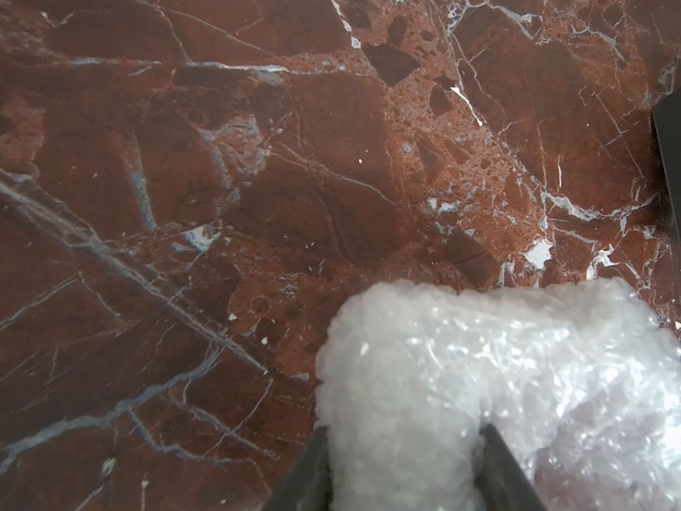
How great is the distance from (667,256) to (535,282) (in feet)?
0.389

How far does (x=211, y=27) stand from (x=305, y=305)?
126mm

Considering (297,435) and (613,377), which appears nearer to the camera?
(613,377)

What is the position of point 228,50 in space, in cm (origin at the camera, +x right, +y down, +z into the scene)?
(-5.0, -8.8, 17.4)

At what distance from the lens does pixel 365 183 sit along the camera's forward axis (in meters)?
0.177

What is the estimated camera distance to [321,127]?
0.177 m

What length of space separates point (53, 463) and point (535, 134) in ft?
0.854

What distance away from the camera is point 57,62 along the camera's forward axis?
159 mm

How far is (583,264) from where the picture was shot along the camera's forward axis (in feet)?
0.650

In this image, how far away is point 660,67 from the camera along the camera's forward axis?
245mm

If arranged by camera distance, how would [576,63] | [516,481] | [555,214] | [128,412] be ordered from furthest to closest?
[576,63]
[555,214]
[128,412]
[516,481]

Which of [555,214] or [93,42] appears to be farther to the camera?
[555,214]

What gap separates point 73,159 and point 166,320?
0.218ft

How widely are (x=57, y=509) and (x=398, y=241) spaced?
0.149 meters

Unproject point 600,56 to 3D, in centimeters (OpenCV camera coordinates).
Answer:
(19.0, -13.7, 23.1)

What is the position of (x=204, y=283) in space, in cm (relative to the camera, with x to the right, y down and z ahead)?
(-5.2, 1.0, 15.7)

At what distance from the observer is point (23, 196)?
15.0 cm

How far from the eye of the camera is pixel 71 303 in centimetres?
14.8

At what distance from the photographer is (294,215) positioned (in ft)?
0.552

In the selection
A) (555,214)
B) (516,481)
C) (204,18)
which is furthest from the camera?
(555,214)

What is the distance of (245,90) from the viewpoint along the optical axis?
173mm

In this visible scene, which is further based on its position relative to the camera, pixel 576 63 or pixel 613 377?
pixel 576 63

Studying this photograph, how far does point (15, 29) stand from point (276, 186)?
0.108m
